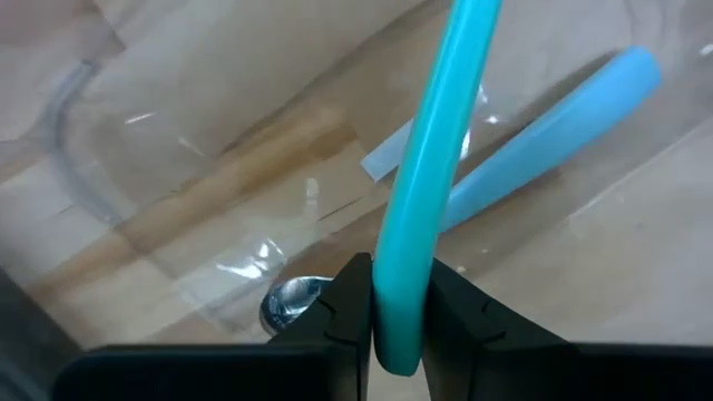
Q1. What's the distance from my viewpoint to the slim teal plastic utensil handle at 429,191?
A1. 76 mm

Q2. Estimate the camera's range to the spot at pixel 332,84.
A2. 115 mm

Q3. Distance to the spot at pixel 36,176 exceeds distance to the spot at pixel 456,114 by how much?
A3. 53 mm

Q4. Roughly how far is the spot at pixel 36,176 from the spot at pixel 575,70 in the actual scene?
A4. 187 mm

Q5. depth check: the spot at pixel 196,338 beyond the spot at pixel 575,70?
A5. Yes

